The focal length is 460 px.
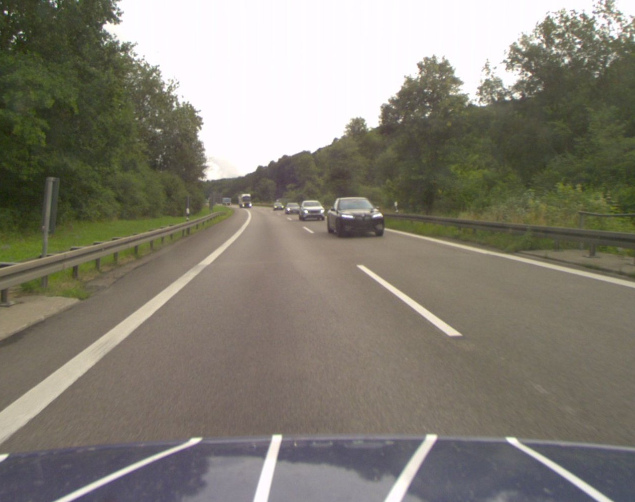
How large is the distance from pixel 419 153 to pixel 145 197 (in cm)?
2161

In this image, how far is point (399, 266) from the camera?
1188cm

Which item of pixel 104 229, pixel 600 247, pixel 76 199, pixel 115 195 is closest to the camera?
pixel 600 247

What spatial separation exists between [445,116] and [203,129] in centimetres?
5237

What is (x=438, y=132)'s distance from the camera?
34996mm

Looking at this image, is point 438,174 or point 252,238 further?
point 438,174

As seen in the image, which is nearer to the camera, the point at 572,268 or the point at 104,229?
the point at 572,268

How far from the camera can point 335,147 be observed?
6028 centimetres

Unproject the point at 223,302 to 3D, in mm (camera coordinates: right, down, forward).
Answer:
(-1675, 883, 7945)

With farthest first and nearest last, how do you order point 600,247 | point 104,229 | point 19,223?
1. point 104,229
2. point 19,223
3. point 600,247

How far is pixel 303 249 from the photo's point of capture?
16.5m

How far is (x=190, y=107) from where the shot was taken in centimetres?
7473

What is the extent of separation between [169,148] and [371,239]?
4762 centimetres

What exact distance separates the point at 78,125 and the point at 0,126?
6753 mm

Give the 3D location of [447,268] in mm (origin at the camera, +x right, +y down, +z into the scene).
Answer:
(3041, 374, 11385)

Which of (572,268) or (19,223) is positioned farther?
(19,223)

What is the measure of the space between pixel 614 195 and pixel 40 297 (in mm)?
23269

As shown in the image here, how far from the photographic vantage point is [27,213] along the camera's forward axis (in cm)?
2078

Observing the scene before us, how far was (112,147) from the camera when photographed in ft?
75.6

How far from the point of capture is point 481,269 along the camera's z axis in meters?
11.1

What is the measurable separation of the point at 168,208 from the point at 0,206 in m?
24.1

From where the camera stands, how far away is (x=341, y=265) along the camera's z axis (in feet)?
40.5

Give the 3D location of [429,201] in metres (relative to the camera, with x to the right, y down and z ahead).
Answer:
(8.29, -3.88, 35.41)
